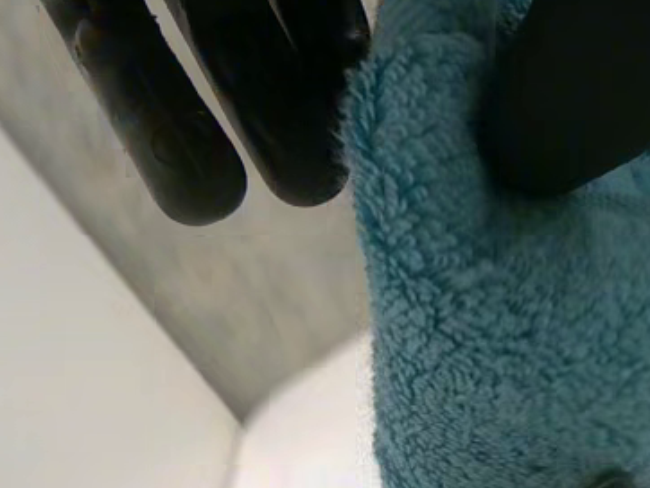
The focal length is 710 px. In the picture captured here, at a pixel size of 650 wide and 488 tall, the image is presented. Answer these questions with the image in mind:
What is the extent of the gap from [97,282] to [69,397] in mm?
145

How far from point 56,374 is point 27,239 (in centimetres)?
12.6

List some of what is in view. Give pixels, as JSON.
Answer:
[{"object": "cloth", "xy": [564, 368]}]

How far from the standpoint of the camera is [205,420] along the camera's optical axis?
0.662 meters

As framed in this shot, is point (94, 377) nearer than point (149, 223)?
Yes

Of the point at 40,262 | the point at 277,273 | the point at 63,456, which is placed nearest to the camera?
the point at 63,456

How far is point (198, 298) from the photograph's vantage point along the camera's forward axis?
2.321 ft

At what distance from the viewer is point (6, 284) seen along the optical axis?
0.533 m

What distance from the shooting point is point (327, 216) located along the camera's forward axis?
68.2cm

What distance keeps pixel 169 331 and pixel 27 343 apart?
0.208 m

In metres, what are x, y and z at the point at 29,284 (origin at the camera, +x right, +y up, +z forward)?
(-0.223, -0.030, 0.558)

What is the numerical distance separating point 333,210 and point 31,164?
11.05 inches

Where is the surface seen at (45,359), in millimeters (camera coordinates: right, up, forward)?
(-197, -82, 523)

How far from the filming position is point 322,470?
1.753ft

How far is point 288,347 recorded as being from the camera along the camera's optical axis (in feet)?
2.362

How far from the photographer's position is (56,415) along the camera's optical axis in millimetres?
498

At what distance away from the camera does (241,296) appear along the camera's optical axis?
706 millimetres

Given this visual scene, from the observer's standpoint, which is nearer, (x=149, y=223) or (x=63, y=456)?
(x=63, y=456)
